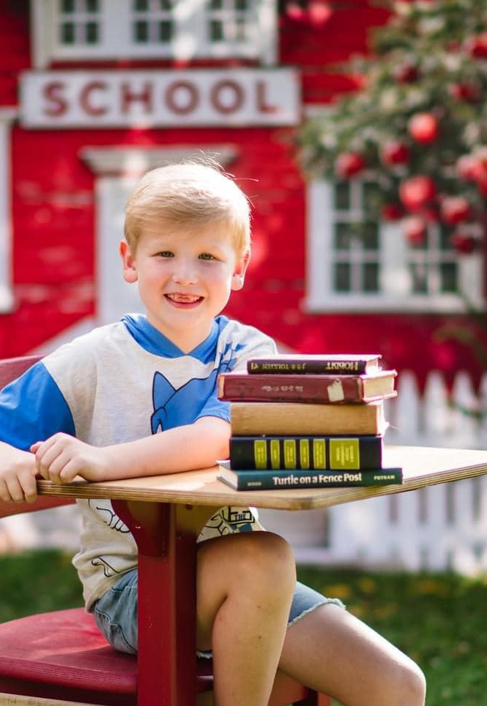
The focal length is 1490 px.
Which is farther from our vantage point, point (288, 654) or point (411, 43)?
point (411, 43)

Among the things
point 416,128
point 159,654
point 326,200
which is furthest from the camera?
point 326,200

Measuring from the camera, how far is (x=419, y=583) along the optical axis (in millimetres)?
8465

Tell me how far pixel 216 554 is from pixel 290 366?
0.41 meters

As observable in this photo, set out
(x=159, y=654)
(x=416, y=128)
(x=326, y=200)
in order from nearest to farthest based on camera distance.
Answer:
(x=159, y=654), (x=416, y=128), (x=326, y=200)

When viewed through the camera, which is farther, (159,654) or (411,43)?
(411,43)

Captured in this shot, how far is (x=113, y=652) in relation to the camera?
3.26m

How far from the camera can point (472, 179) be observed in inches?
364

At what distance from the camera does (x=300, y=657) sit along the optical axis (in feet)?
10.5

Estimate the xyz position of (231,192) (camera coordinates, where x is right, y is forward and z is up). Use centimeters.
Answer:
(-3, 329, 35)

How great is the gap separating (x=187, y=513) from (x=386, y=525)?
21.2ft

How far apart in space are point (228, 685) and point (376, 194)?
24.7 ft

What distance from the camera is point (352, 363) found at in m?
2.92

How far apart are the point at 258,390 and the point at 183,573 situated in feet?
1.36

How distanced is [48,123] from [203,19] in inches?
54.4

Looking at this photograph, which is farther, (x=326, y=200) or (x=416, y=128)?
(x=326, y=200)

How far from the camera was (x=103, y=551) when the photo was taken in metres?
3.29

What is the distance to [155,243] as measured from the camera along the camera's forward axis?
324 cm

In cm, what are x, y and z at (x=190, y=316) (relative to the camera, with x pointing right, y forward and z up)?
(-12, 325, 8)

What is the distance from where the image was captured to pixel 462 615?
24.4 feet

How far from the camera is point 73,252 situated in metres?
11.3

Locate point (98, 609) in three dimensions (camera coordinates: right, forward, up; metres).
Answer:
(-0.32, 3.27, -0.57)

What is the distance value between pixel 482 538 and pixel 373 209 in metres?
2.60
